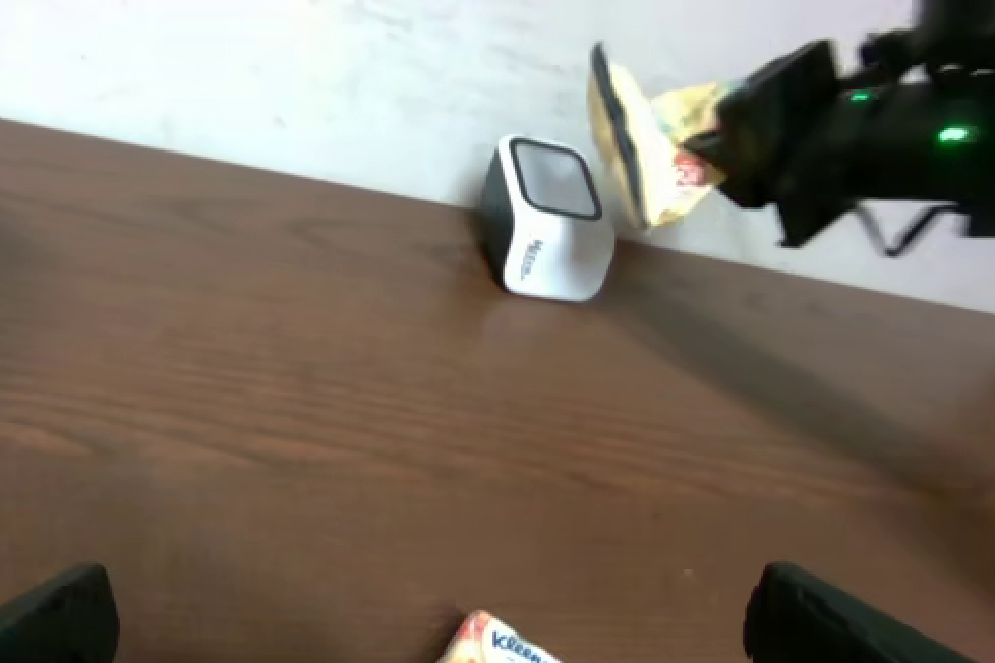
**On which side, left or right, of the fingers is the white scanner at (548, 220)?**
right

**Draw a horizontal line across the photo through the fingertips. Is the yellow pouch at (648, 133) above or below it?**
Above

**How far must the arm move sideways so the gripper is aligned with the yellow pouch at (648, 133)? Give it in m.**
0.13 to the right

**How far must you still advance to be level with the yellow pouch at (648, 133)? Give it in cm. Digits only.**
34

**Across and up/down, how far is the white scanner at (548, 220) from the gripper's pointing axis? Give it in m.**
0.09 to the right / 0.04 down

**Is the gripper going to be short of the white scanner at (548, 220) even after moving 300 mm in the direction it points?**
Yep

